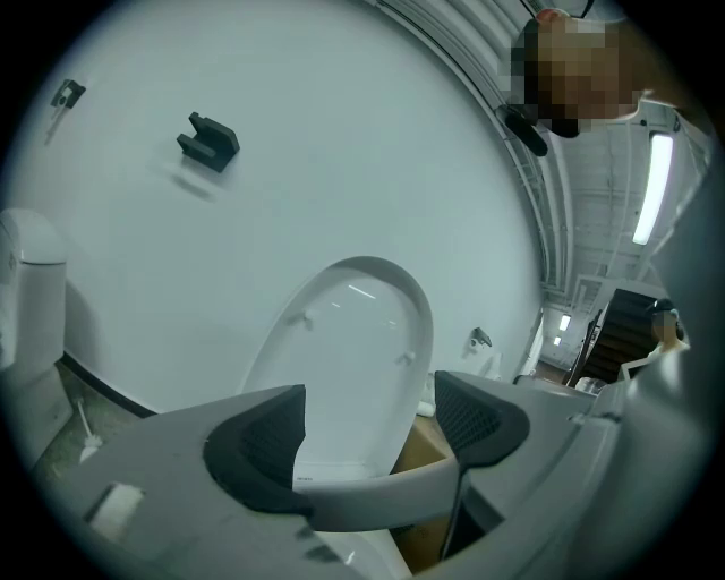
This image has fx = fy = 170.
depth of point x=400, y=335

37.9 cm.

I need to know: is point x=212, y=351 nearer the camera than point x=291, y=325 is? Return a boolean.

False

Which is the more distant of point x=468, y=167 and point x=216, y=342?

Point x=468, y=167.

